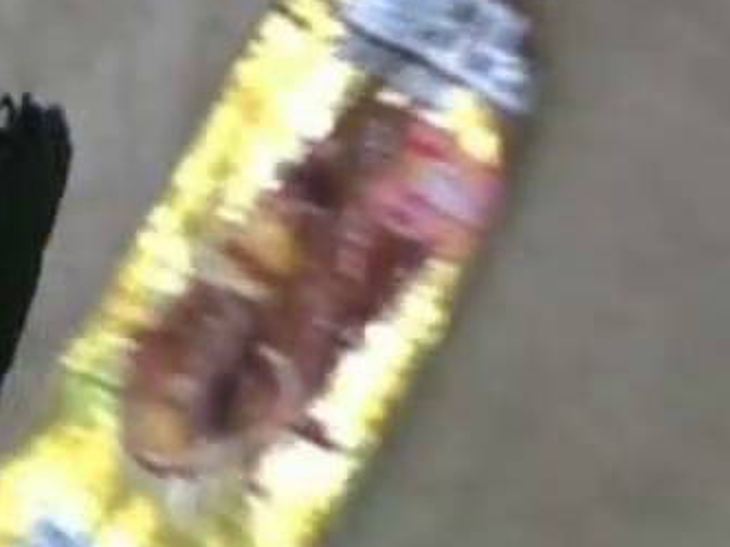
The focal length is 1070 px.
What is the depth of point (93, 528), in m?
0.260
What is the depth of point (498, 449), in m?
0.252
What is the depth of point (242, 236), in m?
0.263
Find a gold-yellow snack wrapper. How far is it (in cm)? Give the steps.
Location: (267, 299)
Opposite edges: (121, 262), (387, 417)
Span in the image = √((387 − 121)² + (417 − 262)²) = 308 px
Actual span ≈ 7.6 cm
Depth = focal length × actual span / span in the image = 1070 × 7.6 / 308 = 26.4 cm
